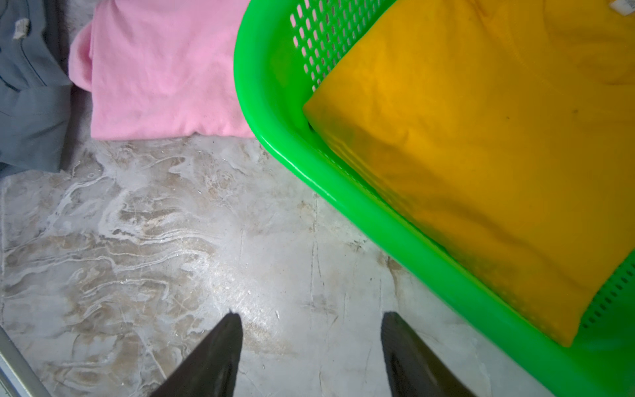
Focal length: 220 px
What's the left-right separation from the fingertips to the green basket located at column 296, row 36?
Left by 1.3 centimeters.

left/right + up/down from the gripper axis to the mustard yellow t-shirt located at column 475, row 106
Right by 12.9 centimeters, up by 6.9 centimeters.

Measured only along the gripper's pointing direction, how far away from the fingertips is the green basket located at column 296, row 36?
About 11.6 centimeters.

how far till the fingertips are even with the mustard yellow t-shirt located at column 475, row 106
About 12.9 centimeters.

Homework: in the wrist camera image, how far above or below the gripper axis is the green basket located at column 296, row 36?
Up by 11.1 centimeters.

